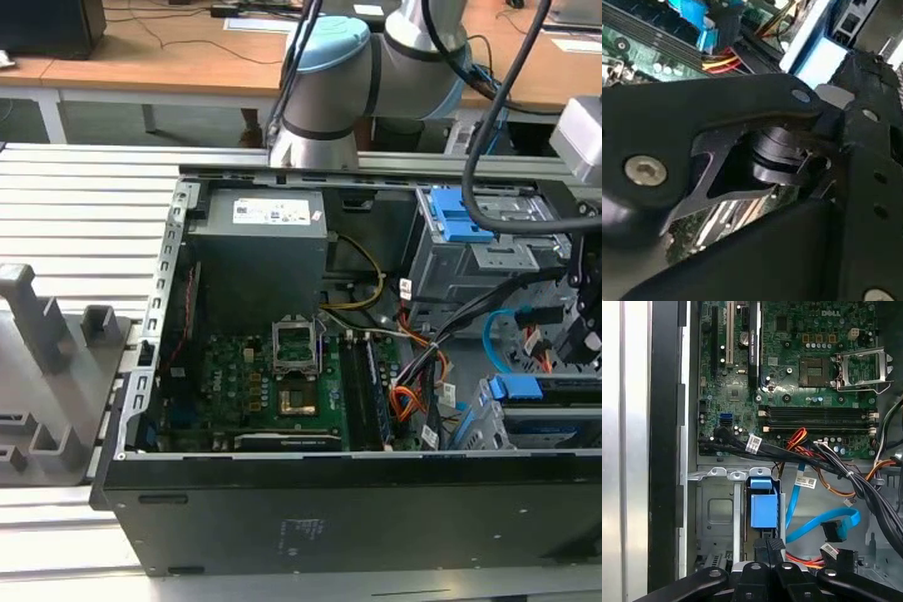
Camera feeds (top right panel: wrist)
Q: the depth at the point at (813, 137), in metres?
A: roughly 0.111 metres
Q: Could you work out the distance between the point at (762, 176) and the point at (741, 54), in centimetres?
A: roughly 17.2 centimetres
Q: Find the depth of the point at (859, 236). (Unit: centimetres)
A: roughly 7.3 centimetres
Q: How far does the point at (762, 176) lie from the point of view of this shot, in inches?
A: roughly 4.4 inches
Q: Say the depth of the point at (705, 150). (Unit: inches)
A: roughly 3.7 inches
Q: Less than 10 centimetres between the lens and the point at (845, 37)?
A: no
